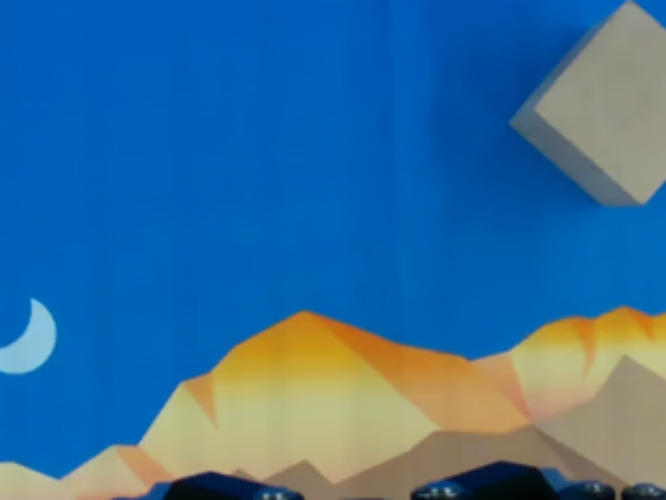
Q1. Guess how far the spot at pixel x=192, y=115 is from the lens.
Options: 44.6 cm | 26.3 cm
A1. 44.6 cm

Q2. What's nearer the camera in this picture, the spot at pixel x=626, y=92 or the spot at pixel x=373, y=281?
Options: the spot at pixel x=626, y=92 | the spot at pixel x=373, y=281
A2. the spot at pixel x=626, y=92

Q3. From the camera, how far is the spot at pixel x=352, y=415?
Options: 44.8 cm | 23.4 cm
A3. 44.8 cm

